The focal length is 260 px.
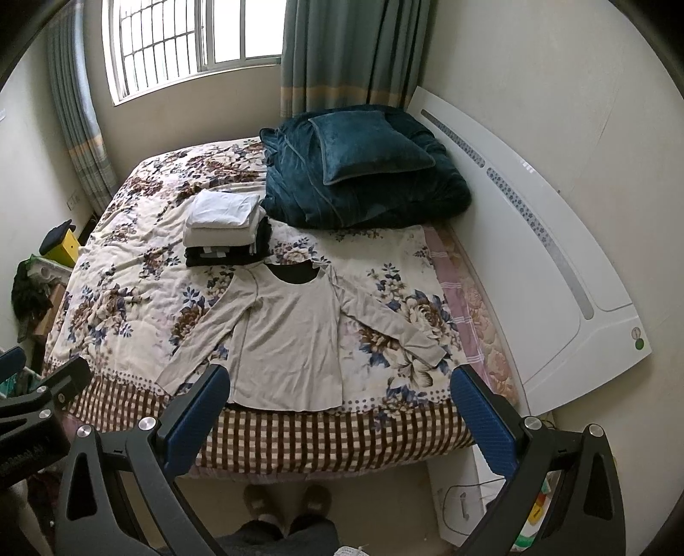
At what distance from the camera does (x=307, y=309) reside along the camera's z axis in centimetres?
82.0

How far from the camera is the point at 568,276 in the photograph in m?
0.60

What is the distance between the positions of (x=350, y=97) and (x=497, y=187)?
3.592 ft

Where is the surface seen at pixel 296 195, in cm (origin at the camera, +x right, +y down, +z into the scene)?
(-18.5, -37.6, 102.3)

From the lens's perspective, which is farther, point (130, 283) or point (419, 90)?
point (419, 90)

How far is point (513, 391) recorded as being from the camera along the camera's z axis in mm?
785

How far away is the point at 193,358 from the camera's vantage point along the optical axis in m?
0.65

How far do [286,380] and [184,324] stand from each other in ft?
1.21

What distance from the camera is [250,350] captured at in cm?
69.9

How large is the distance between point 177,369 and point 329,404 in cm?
44.5

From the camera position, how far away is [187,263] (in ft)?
2.77

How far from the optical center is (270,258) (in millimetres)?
927

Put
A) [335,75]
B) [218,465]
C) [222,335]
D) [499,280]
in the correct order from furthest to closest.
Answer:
[335,75] > [499,280] > [222,335] > [218,465]

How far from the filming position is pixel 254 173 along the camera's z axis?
1.21 m

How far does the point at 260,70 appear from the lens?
1.20 metres

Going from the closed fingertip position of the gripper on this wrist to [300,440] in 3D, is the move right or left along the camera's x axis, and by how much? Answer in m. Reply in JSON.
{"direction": "left", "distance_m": 0.108}

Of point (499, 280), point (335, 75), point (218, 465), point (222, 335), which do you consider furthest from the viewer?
point (335, 75)

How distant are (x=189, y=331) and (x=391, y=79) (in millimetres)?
1728

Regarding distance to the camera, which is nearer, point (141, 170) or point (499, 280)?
point (499, 280)

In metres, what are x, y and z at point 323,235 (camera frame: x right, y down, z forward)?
(-0.071, -0.210, 1.037)

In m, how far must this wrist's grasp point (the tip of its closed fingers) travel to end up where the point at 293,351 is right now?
0.62

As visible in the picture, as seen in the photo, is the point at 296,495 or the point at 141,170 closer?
the point at 296,495

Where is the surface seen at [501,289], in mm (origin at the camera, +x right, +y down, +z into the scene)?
(632, 7, 910)

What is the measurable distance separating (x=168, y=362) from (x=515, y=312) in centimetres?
119.1

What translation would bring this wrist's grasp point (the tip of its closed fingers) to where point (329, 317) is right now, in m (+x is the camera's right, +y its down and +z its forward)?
(-0.038, 0.056, 0.682)

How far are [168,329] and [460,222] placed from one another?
126.5 centimetres

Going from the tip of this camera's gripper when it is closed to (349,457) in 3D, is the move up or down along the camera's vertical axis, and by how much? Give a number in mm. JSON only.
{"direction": "down", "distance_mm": 413}
